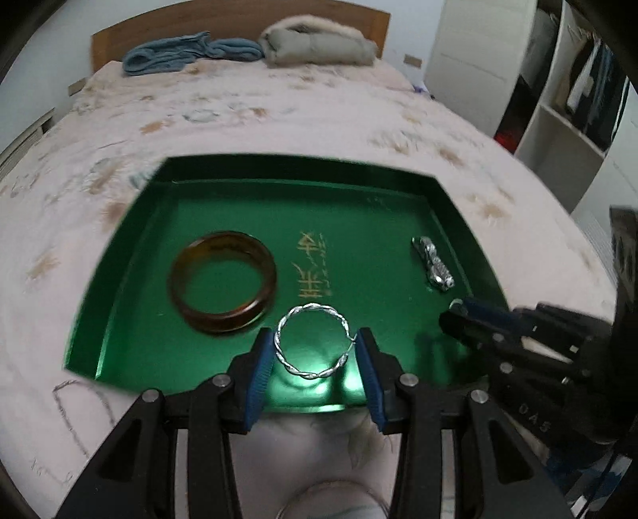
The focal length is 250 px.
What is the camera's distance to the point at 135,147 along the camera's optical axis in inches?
11.03

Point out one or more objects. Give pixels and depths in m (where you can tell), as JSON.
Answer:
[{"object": "brown bangle", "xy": [223, 281]}, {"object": "twisted silver bracelet", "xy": [313, 345]}, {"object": "tray stand white shelves", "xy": [558, 132]}, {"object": "folded grey jacket", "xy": [319, 46]}, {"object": "green tray", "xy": [446, 208], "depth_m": 0.227}, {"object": "blue towel", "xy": [179, 52]}]

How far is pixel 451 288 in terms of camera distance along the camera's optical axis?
188 millimetres

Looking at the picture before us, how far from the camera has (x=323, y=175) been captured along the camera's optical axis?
240 millimetres

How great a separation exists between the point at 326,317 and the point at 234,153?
0.586ft

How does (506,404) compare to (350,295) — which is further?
(350,295)

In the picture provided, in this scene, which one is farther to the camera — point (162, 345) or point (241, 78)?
point (241, 78)

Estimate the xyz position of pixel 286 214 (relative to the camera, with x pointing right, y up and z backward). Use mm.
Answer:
(-27, 49, -213)

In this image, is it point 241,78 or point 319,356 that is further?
point 241,78

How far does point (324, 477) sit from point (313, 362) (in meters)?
0.071

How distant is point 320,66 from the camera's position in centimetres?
80.5

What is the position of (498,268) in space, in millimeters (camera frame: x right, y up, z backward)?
(190, 1, -204)

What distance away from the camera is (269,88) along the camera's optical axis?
520 mm

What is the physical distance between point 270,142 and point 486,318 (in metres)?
0.316

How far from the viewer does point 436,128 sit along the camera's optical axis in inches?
19.11

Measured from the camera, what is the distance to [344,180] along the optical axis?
246 millimetres

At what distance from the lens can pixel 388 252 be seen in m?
0.202

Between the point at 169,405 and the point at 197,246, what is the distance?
0.408ft
